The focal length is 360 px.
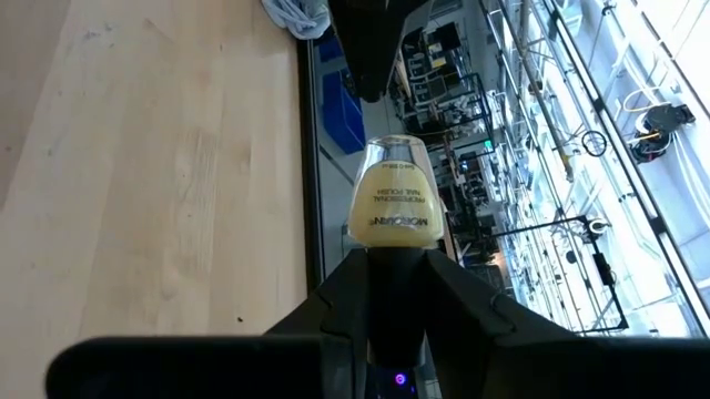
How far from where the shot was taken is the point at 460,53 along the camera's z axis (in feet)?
15.454

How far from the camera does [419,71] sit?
4.828 meters

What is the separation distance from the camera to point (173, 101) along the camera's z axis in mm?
300

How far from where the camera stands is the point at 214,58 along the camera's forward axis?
0.370 metres

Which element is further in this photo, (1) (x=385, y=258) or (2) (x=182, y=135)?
(2) (x=182, y=135)

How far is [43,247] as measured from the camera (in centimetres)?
18.4

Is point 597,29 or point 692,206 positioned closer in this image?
point 692,206

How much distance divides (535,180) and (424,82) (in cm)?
188.3

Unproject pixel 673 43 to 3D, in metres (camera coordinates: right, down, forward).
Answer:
(2.585, -1.290, 2.903)

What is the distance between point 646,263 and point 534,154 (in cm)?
159.2

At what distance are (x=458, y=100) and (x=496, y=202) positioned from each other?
140.1cm

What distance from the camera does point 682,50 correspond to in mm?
2848

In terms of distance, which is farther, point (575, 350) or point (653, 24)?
point (653, 24)

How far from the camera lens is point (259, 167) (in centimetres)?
40.0

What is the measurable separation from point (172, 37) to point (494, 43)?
510.5cm

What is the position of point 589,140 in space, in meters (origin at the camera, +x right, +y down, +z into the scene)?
(2.536, -0.671, 3.882)

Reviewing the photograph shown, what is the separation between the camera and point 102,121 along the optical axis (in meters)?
0.233
